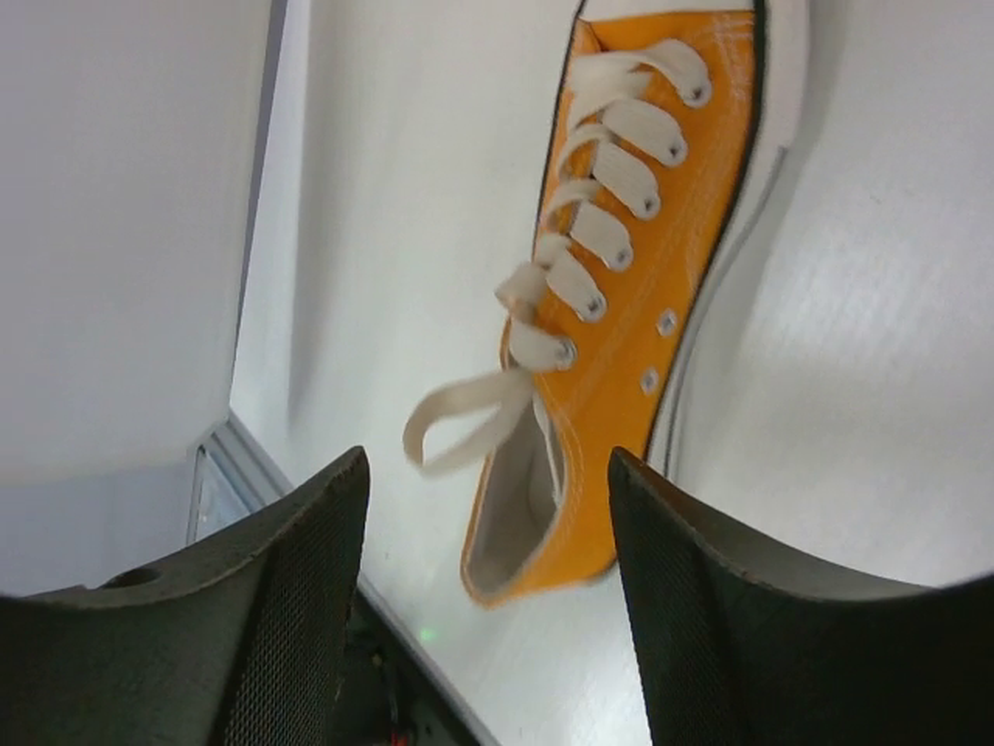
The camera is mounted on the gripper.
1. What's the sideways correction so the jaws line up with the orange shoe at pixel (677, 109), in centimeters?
5.5 cm right or so.
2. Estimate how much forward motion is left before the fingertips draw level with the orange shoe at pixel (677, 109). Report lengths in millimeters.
About 87 mm along the axis.
